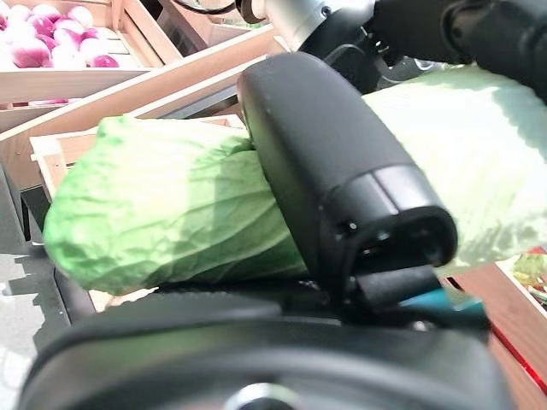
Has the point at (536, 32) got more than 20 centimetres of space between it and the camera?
no
